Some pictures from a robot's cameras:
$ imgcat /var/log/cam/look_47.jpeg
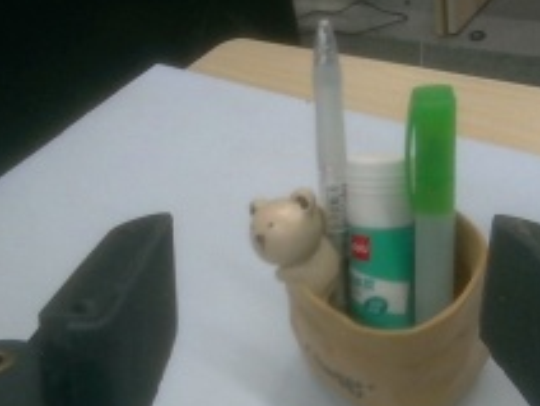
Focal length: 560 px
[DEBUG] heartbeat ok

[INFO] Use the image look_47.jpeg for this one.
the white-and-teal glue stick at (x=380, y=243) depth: 8 inches
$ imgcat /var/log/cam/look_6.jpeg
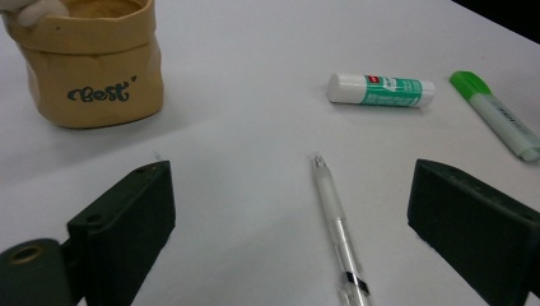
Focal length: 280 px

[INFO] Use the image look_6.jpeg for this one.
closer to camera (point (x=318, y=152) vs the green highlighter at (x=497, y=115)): point (x=318, y=152)
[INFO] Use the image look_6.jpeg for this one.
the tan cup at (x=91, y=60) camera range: 6 inches
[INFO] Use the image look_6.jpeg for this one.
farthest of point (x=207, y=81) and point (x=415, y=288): point (x=207, y=81)
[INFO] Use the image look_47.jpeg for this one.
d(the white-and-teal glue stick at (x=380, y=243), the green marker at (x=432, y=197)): 1 inch
